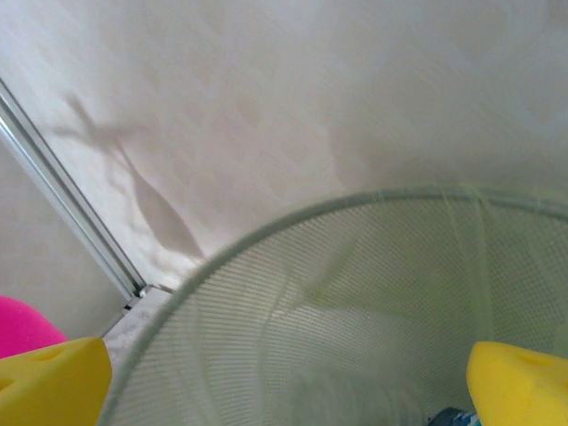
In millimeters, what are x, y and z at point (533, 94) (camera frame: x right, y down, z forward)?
(126, -60, 183)

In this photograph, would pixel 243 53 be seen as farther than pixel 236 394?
Yes

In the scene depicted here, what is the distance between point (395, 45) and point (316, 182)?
12.5 centimetres

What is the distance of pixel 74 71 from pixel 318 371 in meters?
0.380

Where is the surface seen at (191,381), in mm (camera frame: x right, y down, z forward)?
(-52, 94, 202)

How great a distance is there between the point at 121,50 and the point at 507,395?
14.09 inches

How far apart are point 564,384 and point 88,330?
0.753m

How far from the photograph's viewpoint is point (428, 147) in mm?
231

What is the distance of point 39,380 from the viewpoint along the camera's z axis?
6.9cm

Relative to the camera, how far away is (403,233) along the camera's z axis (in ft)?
0.774

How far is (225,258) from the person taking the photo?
0.737ft

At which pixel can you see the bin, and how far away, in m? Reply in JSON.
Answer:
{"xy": [380, 272], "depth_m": 0.260}

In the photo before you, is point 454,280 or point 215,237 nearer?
point 454,280

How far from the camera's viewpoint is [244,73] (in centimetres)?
26.7

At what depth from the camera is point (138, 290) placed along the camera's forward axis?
0.710m

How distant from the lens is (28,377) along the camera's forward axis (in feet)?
0.227

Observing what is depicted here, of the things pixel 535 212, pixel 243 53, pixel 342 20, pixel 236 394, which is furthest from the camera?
pixel 243 53

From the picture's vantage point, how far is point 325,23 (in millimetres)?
214
